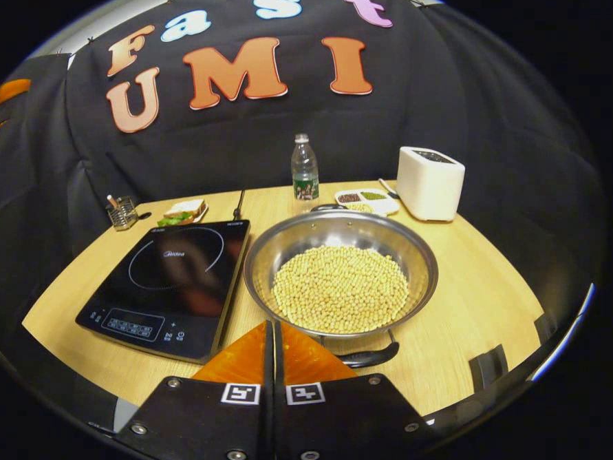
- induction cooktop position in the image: (x=170, y=285)
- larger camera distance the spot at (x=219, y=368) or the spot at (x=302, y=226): the spot at (x=302, y=226)
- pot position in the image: (x=340, y=273)
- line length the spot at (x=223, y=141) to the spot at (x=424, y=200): 69.8 centimetres
